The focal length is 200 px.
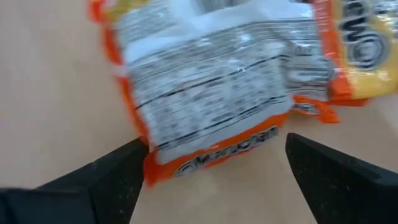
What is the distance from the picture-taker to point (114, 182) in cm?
7.0

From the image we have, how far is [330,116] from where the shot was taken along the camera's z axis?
0.123 metres

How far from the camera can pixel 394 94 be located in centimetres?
15.8

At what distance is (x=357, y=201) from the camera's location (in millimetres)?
65

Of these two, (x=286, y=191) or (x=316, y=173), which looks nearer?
(x=316, y=173)

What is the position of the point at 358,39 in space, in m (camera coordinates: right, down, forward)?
(0.096, -0.043, 0.119)

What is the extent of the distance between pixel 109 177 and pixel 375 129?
0.186 m

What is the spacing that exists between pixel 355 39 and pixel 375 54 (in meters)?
0.017

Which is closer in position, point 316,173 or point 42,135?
point 316,173

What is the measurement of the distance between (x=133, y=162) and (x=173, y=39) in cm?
5.7

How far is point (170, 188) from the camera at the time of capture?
0.413ft

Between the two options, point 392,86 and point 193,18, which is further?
point 392,86

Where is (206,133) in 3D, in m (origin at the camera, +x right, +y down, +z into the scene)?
(0.004, 0.010, 0.092)

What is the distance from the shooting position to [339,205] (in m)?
0.072

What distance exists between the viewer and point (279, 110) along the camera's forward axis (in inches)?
4.09

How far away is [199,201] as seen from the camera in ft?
0.419

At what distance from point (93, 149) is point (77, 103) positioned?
1.18 inches

